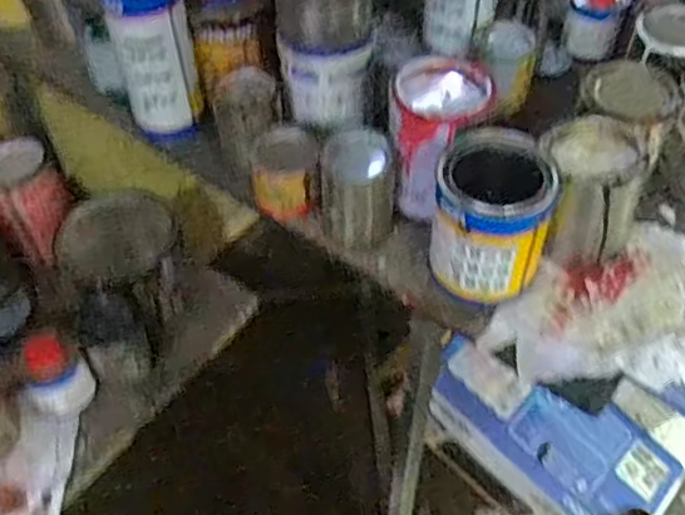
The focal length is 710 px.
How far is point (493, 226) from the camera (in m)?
0.607
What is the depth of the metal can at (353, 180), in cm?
70.7
